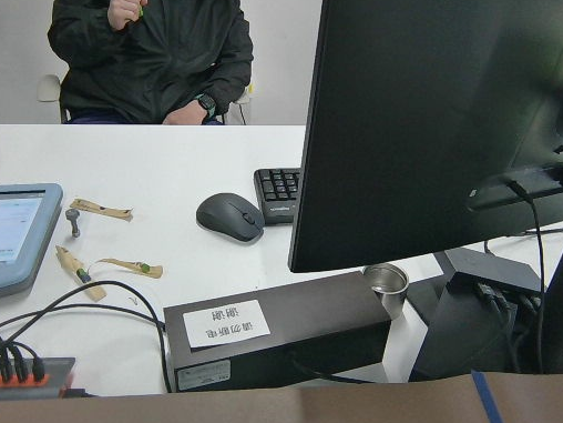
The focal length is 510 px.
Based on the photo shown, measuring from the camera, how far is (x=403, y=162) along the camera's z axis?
433mm

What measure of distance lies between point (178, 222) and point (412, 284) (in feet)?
1.14

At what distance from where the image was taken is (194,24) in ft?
4.76

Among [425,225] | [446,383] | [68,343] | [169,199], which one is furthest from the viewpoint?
[169,199]

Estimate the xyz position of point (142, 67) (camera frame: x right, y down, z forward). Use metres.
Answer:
(-0.376, -0.390, 1.384)

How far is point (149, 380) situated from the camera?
542 mm

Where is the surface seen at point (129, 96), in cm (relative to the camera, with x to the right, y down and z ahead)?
(-41.0, -31.1, 137.9)

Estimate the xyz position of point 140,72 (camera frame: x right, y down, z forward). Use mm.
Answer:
(-382, -375, 1384)

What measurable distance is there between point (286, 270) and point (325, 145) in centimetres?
32.1

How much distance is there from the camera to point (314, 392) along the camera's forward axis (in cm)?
41.9

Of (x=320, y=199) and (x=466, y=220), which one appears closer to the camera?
(x=320, y=199)

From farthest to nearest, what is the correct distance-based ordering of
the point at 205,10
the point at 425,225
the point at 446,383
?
the point at 205,10, the point at 425,225, the point at 446,383

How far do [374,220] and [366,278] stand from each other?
16.3cm

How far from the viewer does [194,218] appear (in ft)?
2.54

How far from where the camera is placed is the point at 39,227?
0.69 m

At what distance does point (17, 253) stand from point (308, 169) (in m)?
0.43

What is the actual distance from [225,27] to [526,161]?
1.20 meters

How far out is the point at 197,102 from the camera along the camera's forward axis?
1412 millimetres

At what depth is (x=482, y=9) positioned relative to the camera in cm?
36.5

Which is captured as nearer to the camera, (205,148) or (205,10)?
(205,148)

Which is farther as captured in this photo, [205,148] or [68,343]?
[205,148]

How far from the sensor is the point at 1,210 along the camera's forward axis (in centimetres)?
71.8

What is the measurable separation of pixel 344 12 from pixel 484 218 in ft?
0.94
